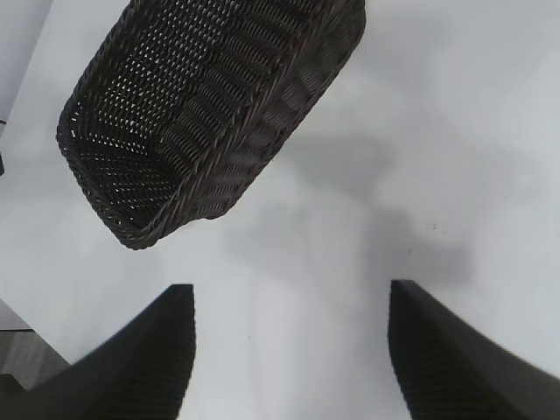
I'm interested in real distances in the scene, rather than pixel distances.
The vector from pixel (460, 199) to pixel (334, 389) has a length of 16.2 centimeters.
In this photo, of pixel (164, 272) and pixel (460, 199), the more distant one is pixel (164, 272).
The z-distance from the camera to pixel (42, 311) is 49.3 centimeters.
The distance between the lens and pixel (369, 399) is 30.5 centimeters.
